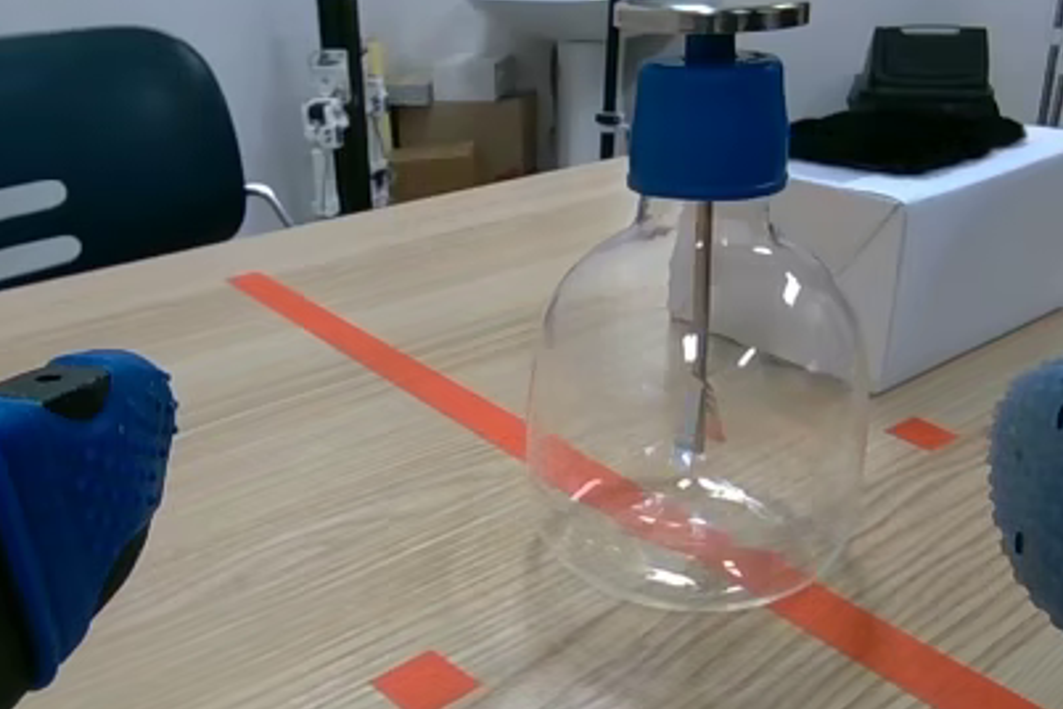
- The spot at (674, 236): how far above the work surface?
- 100mm
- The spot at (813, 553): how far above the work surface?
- 22mm
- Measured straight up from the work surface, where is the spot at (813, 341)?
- 77mm
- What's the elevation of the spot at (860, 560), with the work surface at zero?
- 0mm
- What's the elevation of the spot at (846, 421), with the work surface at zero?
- 57mm
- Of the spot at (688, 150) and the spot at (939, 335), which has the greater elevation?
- the spot at (688, 150)
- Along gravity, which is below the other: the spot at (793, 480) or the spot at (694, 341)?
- the spot at (793, 480)
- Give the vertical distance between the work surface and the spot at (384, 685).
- 0mm
